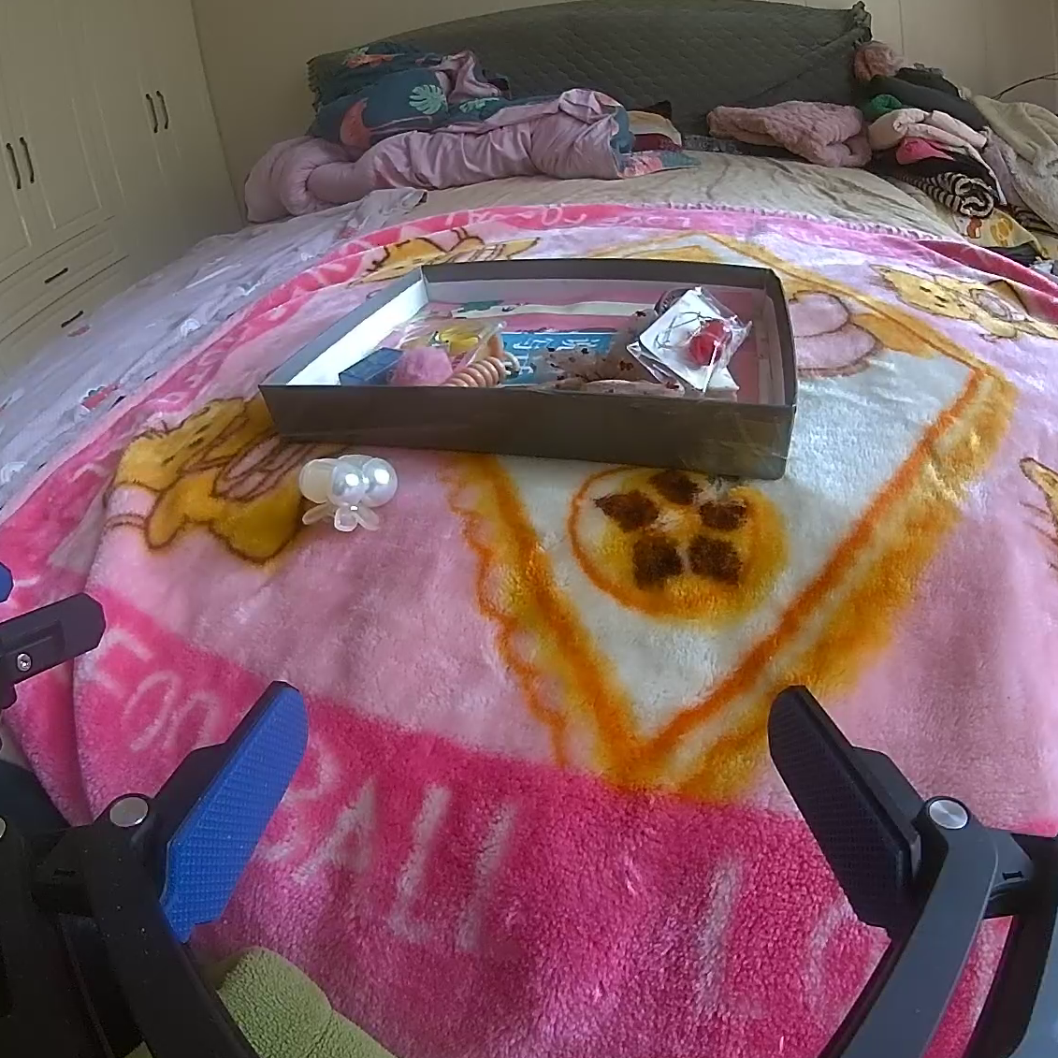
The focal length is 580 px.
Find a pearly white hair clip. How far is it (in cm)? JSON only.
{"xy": [349, 490], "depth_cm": 24.6}
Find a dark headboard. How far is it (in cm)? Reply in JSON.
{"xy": [637, 49], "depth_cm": 143.4}
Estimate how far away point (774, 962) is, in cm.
11.8
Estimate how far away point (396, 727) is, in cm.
19.1
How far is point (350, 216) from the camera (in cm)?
104.2
